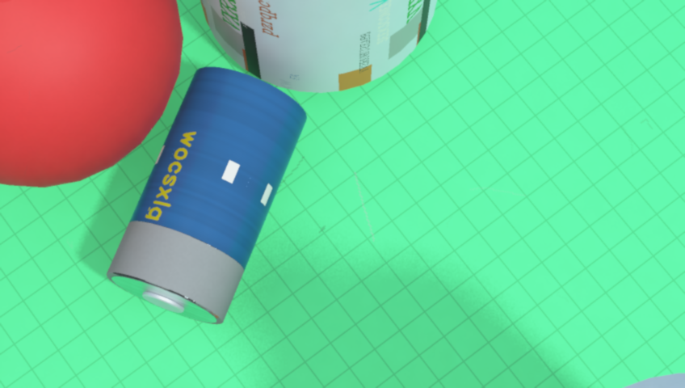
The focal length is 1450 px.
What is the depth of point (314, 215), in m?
0.41
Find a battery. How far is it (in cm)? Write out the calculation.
Location: (208, 195)
Endpoints: (160, 307), (258, 79)
Span in the image = sqrt((258 - 160)**2 + (307 - 79)**2) = 248 px
Physical span ~ 6.5 cm
Distance = focal length * physical span / span in the image = 1450 * 6.5 / 248 = 38.0 cm
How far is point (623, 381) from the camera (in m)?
0.39
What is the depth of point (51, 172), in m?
0.37
